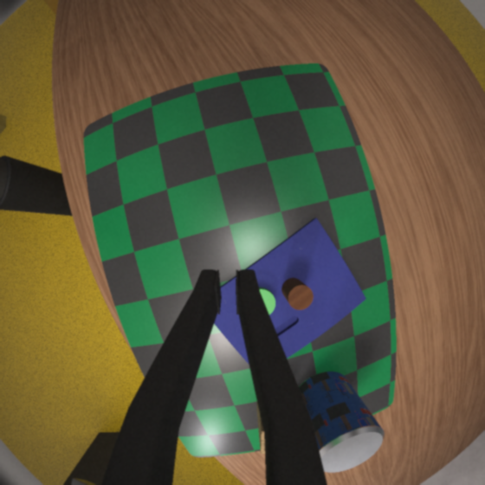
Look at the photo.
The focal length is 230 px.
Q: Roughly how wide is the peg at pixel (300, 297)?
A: 0.9 inches
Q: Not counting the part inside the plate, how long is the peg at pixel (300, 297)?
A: 1.4 inches
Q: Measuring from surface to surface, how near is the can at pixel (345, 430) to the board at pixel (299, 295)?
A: 1.8 inches
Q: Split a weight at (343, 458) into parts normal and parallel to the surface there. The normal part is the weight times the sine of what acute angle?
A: 90 deg
